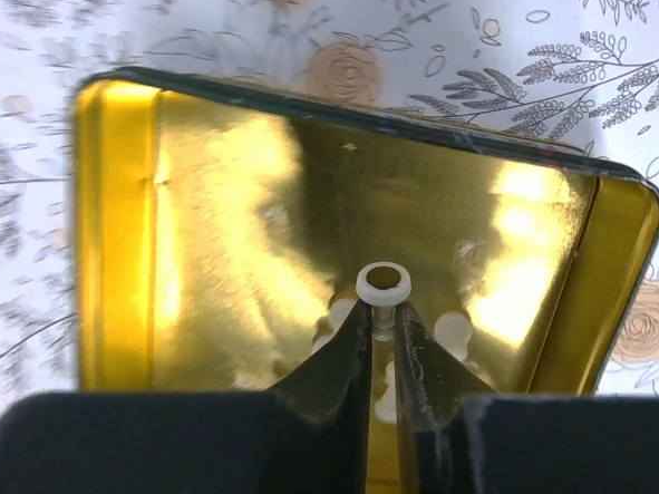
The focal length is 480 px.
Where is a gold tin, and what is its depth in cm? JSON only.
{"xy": [253, 189], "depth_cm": 18.8}
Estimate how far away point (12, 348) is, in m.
0.22
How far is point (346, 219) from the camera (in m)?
0.19
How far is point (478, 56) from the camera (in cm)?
17.3
